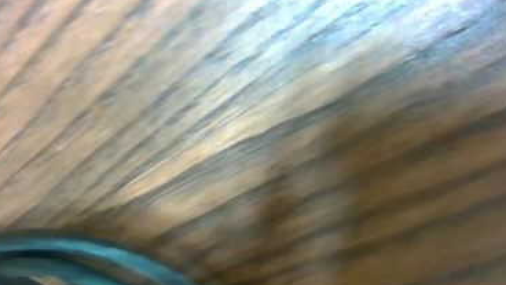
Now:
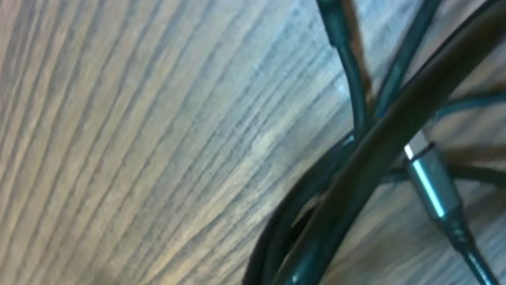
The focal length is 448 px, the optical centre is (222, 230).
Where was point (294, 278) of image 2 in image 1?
moved
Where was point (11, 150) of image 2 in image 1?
out of view
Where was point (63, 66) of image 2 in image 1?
out of view
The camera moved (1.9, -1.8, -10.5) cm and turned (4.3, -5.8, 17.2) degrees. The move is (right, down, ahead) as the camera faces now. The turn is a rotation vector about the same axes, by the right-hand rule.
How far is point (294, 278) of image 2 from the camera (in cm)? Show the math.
In image 1: it moved, so can't triangulate
Depth by eye ~ 6.8 cm
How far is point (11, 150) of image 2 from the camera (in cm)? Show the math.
In image 1: out of view, so can't triangulate
Depth by eye ~ 20.9 cm
